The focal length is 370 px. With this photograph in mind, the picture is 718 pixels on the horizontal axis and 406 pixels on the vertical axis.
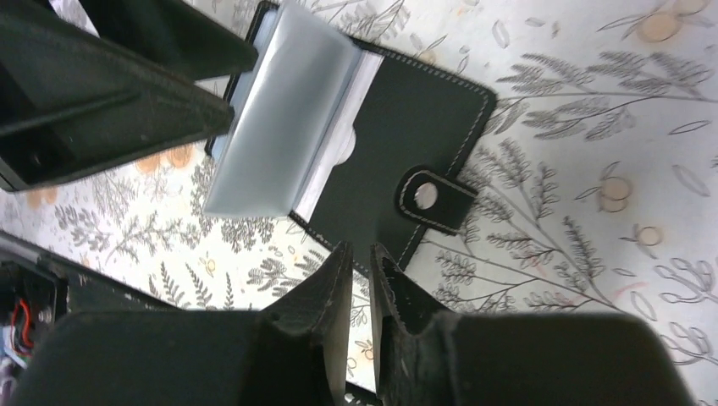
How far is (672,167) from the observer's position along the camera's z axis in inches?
5.11

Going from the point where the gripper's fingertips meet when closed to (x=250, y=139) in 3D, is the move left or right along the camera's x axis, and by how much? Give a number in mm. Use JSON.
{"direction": "left", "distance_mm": 53}

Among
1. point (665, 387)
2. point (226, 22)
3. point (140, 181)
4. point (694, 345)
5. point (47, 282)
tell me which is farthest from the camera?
point (47, 282)

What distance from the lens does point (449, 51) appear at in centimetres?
17.1

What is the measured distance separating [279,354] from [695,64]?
166mm

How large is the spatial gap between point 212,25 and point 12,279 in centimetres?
37.6

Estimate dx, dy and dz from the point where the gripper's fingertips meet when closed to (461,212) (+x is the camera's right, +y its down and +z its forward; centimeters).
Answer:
(4.2, -1.6, 0.3)

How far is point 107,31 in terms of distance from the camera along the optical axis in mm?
185

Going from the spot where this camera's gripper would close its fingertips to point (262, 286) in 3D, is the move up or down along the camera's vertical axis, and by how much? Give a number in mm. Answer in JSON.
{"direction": "down", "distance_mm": 31}

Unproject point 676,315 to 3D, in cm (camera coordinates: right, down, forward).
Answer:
(11.2, 3.8, 12.9)

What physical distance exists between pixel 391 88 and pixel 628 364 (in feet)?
0.54

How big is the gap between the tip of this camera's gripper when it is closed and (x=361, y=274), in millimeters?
44

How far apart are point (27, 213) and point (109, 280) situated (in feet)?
0.60

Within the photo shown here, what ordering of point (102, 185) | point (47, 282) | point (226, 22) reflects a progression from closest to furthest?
point (226, 22), point (102, 185), point (47, 282)

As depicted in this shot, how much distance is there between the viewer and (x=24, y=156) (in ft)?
0.44

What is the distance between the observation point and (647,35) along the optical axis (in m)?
0.13

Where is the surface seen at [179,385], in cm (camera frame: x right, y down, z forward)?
(-1.5, 1.5, 3.0)

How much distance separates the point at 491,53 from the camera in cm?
16.1

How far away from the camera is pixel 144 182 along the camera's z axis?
0.954 feet

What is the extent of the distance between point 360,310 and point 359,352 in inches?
0.86

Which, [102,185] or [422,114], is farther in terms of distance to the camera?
[102,185]

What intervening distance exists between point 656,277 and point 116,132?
0.689 feet

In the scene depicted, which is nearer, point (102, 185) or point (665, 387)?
point (665, 387)

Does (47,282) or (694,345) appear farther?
(47,282)

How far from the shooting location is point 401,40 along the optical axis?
7.20 inches

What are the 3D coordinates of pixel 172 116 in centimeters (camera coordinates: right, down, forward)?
(-7.3, -3.5, 14.0)

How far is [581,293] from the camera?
0.469 ft
